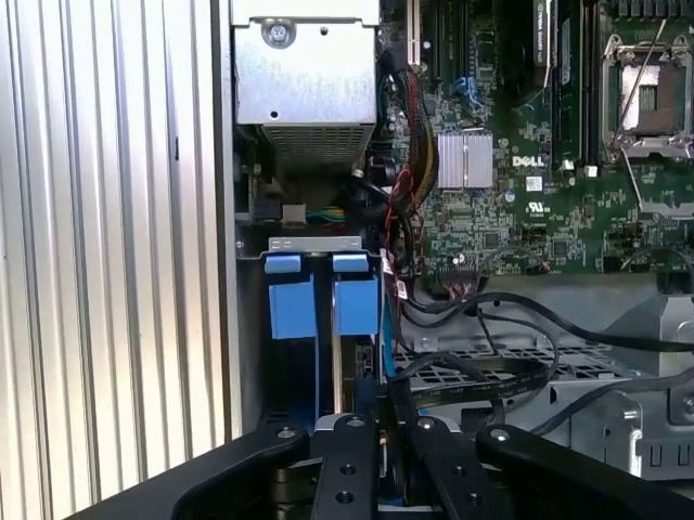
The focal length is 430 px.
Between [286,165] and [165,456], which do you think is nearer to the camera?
[286,165]

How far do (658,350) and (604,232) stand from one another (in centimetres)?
11.6

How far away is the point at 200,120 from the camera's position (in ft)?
1.142

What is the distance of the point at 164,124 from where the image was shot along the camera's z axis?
34.5 centimetres

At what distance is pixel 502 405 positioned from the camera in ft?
0.884

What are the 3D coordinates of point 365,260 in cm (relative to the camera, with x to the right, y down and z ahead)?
(0.9, -0.2, 20.0)

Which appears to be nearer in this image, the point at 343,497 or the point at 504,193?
the point at 343,497

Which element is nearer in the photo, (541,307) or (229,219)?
(229,219)

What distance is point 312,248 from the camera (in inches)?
7.98

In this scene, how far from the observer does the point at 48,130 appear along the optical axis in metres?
0.338

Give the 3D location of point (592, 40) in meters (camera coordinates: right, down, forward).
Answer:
(0.194, -0.178, 0.334)

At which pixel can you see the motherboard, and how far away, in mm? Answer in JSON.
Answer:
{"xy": [521, 163], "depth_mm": 344}

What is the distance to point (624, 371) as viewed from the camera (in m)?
0.289

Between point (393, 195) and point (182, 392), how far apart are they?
23.6cm

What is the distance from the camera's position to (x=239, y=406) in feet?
0.627

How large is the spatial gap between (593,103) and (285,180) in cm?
24.9

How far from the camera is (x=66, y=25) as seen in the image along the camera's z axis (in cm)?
33.6

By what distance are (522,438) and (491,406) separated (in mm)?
189
